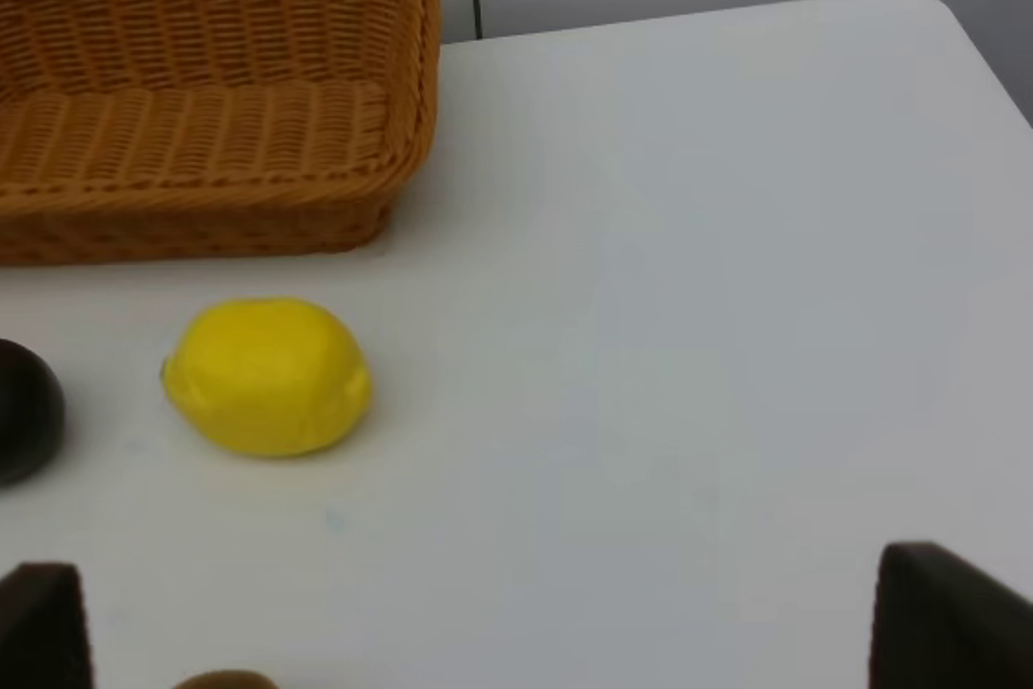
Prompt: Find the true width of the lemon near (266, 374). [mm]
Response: I'd say 85 millimeters.

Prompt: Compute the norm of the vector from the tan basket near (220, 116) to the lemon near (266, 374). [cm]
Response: The distance is about 24.8 centimeters.

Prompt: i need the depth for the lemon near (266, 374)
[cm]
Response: The depth is 43.6 centimeters.

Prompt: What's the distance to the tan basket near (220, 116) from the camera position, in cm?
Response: 63.3 centimeters.

